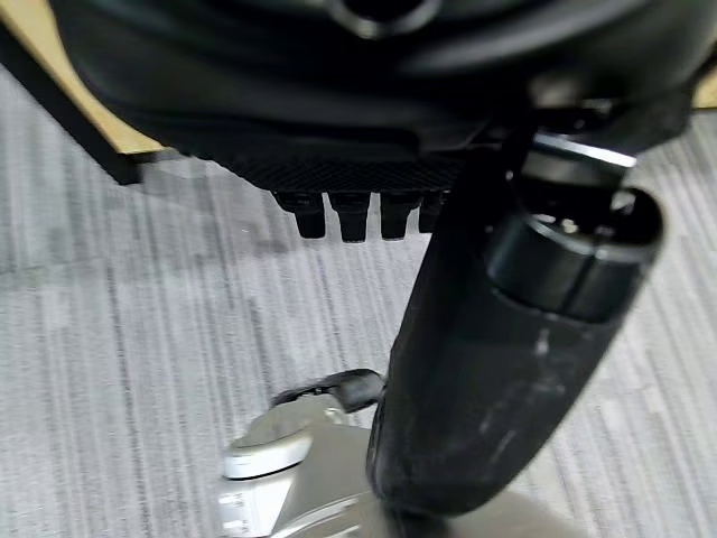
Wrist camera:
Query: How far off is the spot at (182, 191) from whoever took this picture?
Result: Approximately 62.2 centimeters
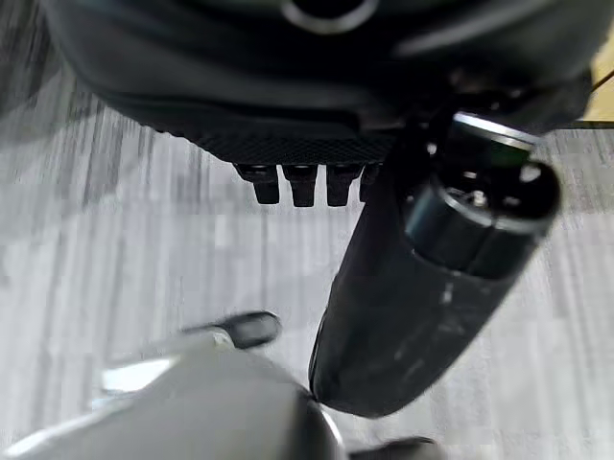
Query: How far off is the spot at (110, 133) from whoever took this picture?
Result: Approximately 66.4 centimeters
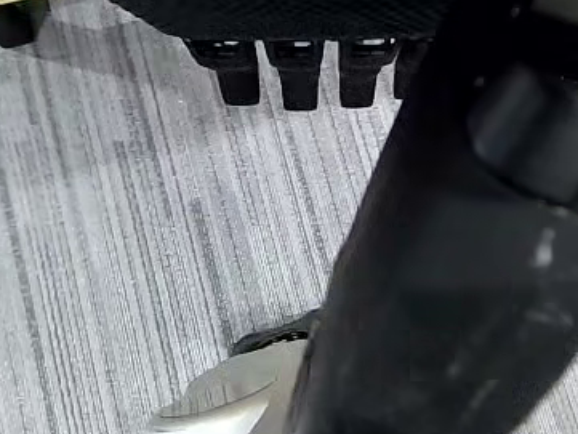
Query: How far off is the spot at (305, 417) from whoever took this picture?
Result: Approximately 9.6 centimeters
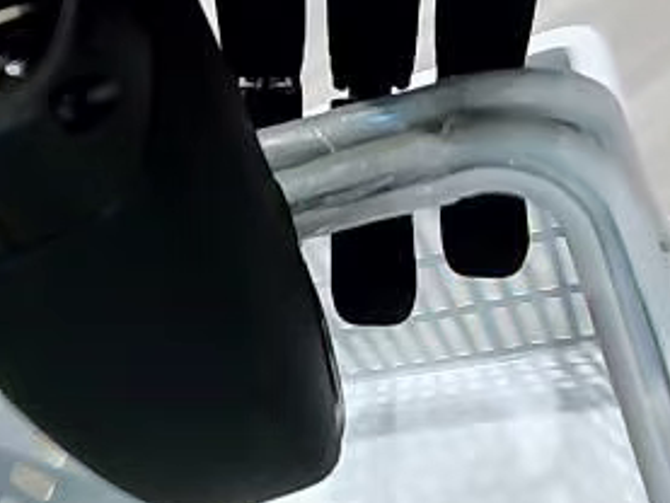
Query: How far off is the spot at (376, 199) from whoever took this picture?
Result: Approximately 10.1 centimeters
